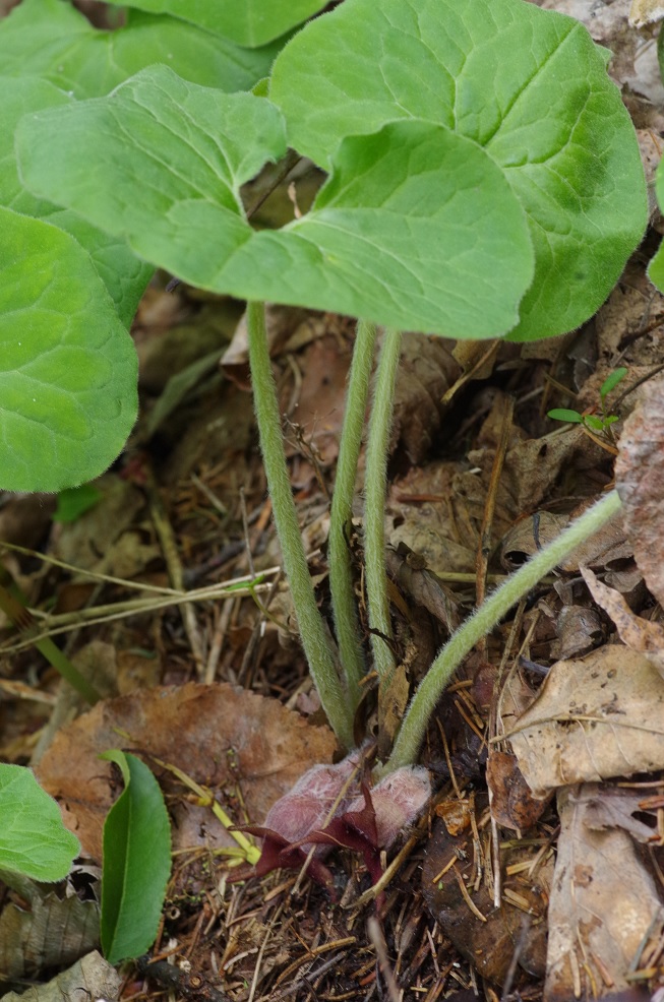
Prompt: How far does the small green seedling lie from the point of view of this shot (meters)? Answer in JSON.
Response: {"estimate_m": 0.298}

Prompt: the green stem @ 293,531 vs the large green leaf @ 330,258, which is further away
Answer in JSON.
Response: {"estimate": "green stem"}

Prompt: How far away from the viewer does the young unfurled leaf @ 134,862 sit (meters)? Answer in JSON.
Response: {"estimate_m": 0.304}

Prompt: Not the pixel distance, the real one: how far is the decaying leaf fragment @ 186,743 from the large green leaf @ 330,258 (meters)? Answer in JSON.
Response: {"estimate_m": 0.145}

